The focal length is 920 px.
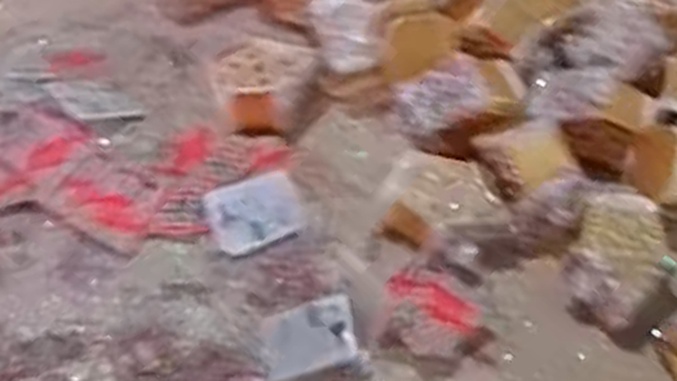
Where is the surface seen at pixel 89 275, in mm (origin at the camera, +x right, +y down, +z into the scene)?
(-166, 57, 616)

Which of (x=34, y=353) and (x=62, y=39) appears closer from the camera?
(x=34, y=353)

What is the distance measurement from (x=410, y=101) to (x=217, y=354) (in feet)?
0.703

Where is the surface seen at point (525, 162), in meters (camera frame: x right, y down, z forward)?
(0.123, -0.019, 0.603)

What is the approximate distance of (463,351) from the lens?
58.1cm

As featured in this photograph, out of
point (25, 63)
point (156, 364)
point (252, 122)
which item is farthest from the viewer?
point (25, 63)

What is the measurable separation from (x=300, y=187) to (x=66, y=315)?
176 mm

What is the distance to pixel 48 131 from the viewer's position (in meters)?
0.655

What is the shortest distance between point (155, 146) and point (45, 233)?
0.337 ft

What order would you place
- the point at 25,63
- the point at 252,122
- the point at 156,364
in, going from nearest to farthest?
the point at 156,364 < the point at 252,122 < the point at 25,63

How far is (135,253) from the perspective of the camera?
62.2 centimetres

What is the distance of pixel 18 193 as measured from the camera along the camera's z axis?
64.3 cm

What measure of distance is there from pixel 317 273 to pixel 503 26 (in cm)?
22.4

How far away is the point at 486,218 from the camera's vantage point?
1.960ft

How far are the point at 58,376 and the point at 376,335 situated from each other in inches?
7.90

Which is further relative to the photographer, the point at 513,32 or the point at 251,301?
the point at 513,32

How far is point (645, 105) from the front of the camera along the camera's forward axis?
63.7 centimetres

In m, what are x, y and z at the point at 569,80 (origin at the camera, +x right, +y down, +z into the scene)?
(0.159, -0.076, 0.633)

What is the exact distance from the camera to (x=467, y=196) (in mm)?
601

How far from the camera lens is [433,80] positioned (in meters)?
0.630

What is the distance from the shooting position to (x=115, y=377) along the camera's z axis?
57.7 cm

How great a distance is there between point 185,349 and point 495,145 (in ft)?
0.795
